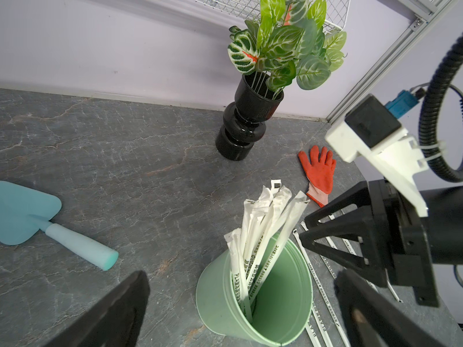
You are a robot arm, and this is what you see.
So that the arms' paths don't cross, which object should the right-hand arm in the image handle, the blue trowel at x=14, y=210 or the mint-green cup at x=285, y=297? the mint-green cup
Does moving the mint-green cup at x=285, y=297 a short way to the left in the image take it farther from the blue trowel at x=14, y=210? no
